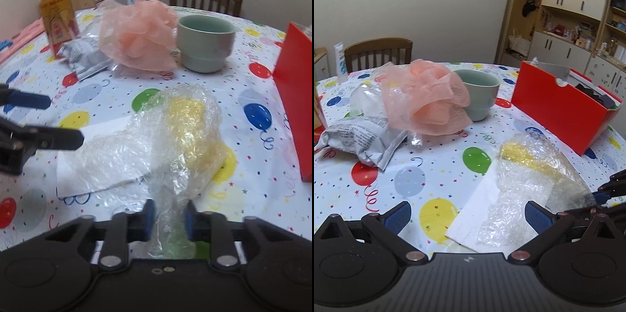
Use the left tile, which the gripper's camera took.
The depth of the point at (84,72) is 0.28 metres.
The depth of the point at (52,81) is 0.30 metres.
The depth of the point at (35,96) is 0.19 metres.
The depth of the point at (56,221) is 0.17 metres.
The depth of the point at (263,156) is 0.19 metres.
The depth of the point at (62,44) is 0.32 metres.
